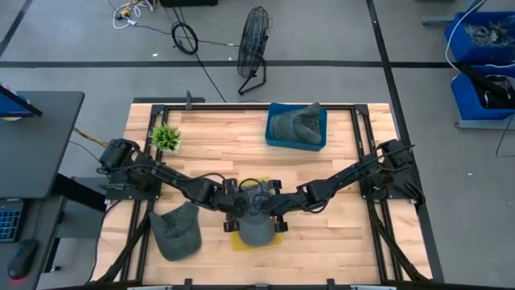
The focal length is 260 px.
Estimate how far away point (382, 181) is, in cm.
88.0
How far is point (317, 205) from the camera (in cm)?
77.3
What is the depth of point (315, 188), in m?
0.779
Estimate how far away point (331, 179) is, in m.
0.750
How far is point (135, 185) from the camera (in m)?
0.890
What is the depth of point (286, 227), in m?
0.883
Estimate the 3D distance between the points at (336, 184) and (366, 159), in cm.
11.3
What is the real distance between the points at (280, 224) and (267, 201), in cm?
9.9
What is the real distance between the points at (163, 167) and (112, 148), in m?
0.140
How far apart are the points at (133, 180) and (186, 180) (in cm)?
27.2
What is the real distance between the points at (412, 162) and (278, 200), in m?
0.381
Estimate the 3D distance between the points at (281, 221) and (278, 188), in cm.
11.5
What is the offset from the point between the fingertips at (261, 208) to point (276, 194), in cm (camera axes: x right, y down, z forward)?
5.4, -6.1, -5.0
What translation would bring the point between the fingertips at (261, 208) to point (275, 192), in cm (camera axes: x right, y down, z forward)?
5.1, -6.9, -4.6
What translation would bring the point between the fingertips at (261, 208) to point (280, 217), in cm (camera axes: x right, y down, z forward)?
6.6, 1.2, -7.5
